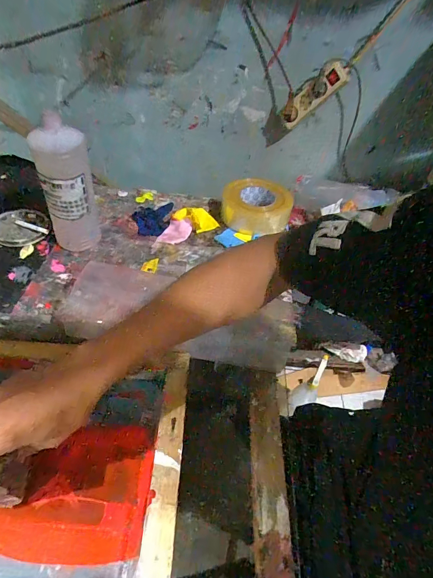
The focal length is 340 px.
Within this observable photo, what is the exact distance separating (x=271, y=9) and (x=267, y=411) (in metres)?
0.775

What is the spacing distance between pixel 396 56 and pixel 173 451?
1023 millimetres

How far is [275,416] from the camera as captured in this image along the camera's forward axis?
47.3 cm

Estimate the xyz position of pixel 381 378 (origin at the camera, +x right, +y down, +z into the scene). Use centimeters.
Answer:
(59.1, 32.0, 121.2)

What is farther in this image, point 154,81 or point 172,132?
point 172,132

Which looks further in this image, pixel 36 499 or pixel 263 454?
pixel 263 454

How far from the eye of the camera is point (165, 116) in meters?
1.035

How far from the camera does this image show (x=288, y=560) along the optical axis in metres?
0.367

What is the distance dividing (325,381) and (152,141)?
1.038 metres

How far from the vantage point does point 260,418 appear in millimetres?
470

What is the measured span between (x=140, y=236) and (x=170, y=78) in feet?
1.554

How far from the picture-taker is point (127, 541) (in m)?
0.348

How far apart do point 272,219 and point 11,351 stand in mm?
519

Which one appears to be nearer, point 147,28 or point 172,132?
point 147,28

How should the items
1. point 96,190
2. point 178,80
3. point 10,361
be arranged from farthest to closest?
point 178,80 > point 96,190 > point 10,361

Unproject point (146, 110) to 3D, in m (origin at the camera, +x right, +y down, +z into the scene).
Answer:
(-0.211, -0.535, 1.019)

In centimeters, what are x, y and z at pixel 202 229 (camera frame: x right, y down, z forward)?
(-3.0, -12.4, 70.7)

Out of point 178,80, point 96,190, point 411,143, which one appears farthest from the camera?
point 411,143

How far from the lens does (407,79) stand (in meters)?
0.897

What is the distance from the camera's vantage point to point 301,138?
1.112 meters

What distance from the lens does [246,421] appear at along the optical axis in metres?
0.466

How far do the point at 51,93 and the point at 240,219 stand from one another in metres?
0.728

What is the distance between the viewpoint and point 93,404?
32.1 cm
